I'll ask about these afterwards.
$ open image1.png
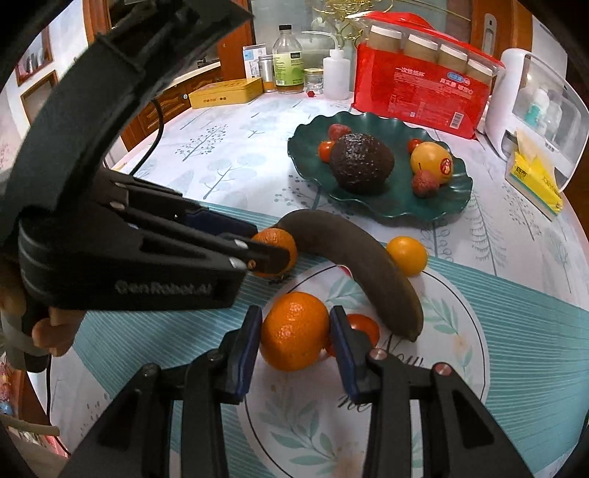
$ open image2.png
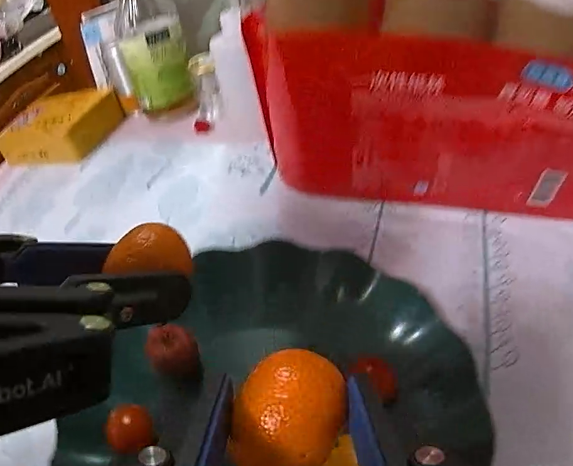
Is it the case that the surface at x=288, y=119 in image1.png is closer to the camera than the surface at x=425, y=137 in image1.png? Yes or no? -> no
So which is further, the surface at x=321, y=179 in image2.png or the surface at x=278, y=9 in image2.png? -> the surface at x=321, y=179 in image2.png
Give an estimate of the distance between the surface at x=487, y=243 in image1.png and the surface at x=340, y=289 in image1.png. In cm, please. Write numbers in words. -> nineteen centimetres
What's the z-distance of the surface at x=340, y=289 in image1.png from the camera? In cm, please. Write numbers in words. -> seventeen centimetres
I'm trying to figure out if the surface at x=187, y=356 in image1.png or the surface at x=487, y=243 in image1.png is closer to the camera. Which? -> the surface at x=187, y=356 in image1.png
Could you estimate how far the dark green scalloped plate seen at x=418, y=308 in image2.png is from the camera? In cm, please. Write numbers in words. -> twenty-one centimetres
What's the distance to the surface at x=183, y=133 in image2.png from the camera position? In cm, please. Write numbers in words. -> forty-one centimetres
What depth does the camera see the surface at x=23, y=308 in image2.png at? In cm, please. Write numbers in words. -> eight centimetres
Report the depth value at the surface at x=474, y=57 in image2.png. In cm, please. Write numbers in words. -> eighteen centimetres
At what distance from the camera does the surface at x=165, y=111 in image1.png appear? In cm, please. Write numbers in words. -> one hundred four centimetres
